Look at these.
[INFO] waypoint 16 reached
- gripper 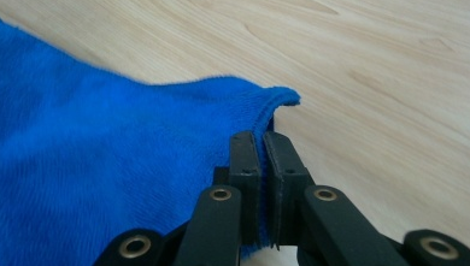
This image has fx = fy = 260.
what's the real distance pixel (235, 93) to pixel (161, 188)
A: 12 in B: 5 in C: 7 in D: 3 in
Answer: D
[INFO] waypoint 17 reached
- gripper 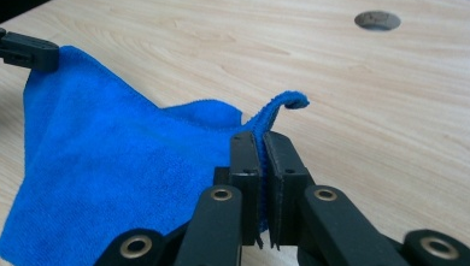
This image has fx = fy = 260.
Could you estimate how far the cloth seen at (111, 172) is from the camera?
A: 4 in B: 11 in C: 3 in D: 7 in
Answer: D
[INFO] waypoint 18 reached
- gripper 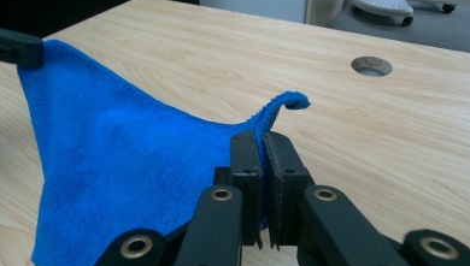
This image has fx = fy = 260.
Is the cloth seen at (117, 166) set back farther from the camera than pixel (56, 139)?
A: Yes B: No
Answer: B
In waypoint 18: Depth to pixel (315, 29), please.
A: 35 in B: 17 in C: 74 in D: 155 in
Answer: B
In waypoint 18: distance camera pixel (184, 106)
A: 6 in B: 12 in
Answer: B
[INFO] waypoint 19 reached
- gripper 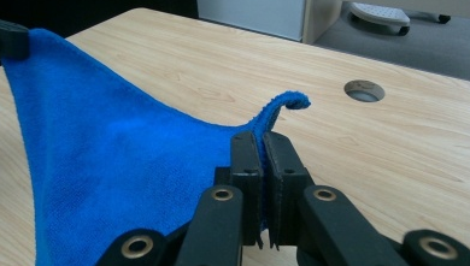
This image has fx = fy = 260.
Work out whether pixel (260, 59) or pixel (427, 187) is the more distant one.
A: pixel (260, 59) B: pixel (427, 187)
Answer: A
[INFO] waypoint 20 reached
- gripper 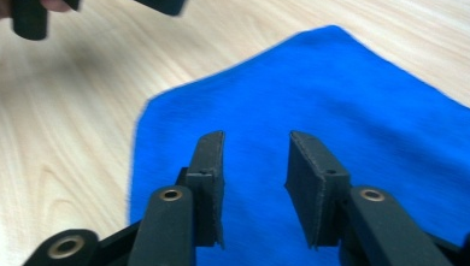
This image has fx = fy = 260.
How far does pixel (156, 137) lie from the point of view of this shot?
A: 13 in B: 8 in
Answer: B
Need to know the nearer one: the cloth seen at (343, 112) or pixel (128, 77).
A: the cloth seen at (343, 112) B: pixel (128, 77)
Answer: A
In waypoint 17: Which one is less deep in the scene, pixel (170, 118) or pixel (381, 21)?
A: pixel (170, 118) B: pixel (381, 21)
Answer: A
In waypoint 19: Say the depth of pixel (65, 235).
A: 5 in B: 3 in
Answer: A
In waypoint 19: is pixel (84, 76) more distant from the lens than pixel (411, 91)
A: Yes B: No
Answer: B
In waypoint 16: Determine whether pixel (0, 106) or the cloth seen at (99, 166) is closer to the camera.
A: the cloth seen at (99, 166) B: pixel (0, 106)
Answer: A
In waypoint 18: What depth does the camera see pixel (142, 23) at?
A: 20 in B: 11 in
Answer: A
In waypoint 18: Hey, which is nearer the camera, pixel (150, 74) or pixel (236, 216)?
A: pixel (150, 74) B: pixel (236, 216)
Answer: B
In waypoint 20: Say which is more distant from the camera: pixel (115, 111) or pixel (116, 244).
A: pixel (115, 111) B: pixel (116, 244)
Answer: A
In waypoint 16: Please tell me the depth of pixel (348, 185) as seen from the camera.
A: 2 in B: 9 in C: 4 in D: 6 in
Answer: D
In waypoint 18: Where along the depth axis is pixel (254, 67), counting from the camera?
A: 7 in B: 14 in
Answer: B
